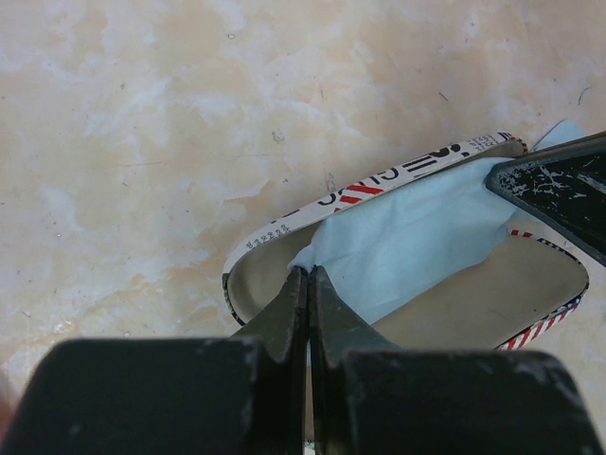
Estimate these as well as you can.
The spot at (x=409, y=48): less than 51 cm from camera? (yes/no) Yes
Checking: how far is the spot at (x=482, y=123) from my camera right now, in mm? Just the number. 225
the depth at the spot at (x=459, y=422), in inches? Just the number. 1.2
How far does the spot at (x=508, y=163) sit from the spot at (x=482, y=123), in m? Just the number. 0.074
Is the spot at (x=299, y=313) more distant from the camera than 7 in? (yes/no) No
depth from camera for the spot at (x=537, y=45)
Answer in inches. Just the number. 9.5
